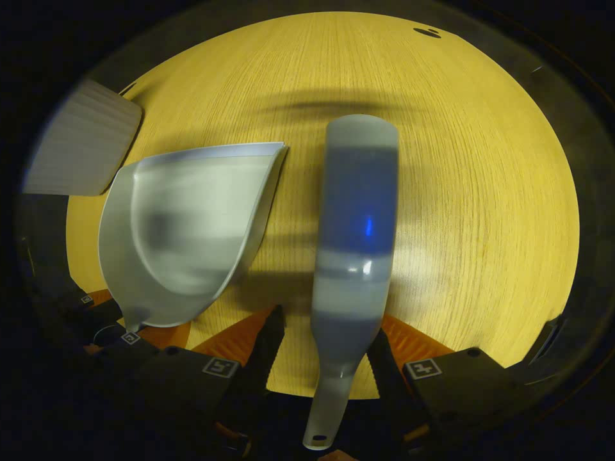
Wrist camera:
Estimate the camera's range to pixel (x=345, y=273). 10.0cm.
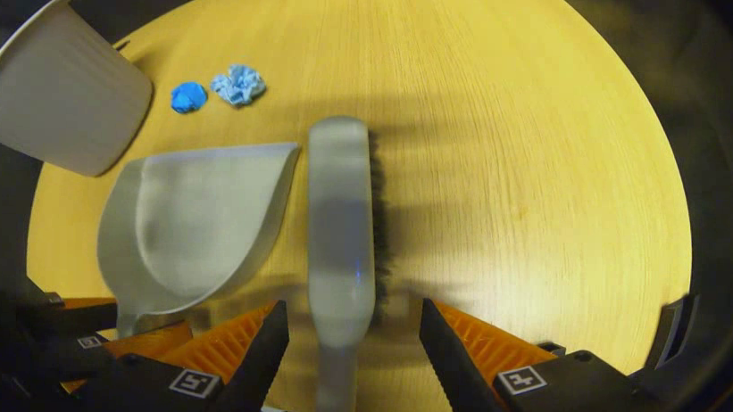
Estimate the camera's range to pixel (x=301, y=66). 25.1cm.
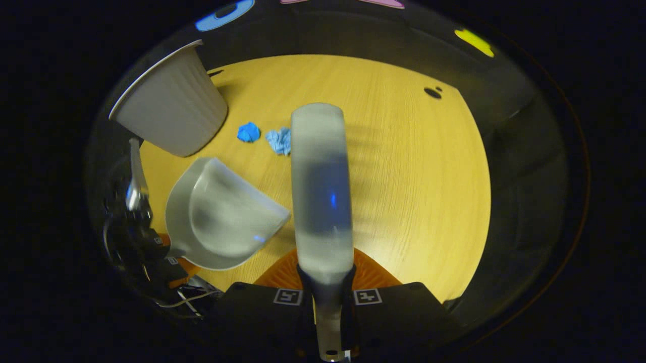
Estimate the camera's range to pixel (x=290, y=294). 7.0cm.
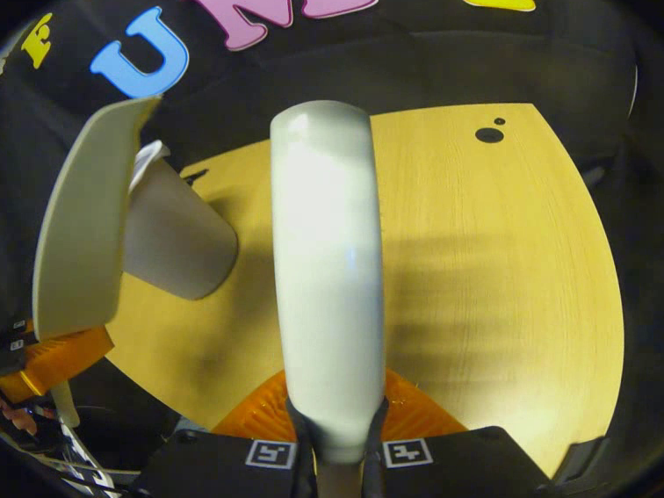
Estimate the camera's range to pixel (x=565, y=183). 34.6cm.
